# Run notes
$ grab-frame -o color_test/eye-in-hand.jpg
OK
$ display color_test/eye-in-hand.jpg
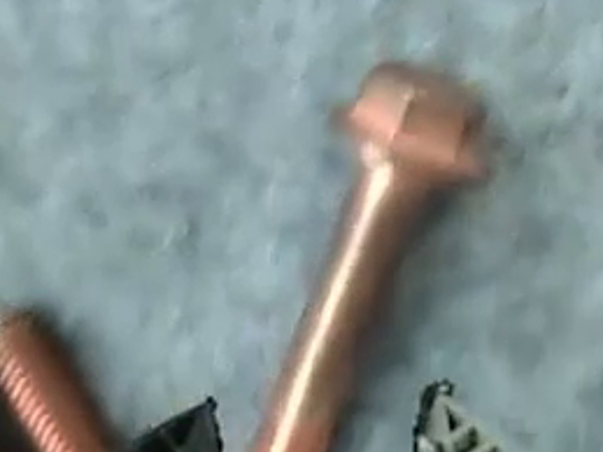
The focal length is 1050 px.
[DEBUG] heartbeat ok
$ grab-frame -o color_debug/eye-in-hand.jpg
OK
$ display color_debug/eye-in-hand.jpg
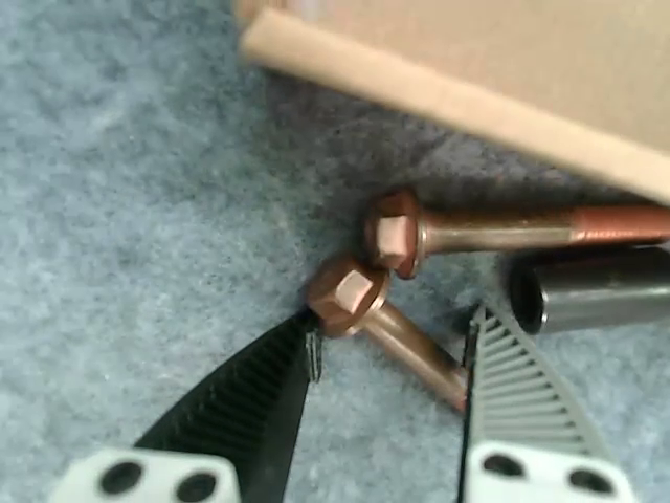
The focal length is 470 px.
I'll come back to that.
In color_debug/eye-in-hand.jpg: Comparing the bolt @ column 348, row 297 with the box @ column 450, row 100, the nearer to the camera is the box.
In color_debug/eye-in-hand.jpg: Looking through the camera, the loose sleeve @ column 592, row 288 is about 4 inches away.
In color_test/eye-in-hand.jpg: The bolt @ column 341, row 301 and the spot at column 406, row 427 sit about 1 inch from each other.
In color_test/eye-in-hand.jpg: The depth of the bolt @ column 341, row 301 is 5 inches.
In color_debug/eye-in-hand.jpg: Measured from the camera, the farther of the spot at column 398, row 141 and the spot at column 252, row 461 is the spot at column 398, row 141.
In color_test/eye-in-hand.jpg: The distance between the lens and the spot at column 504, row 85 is 5 inches.
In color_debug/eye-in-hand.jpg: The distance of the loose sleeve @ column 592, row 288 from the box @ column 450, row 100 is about 3 inches.
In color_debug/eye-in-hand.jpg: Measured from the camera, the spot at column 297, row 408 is 4 inches away.
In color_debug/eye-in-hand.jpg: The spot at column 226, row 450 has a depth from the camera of 3 inches.
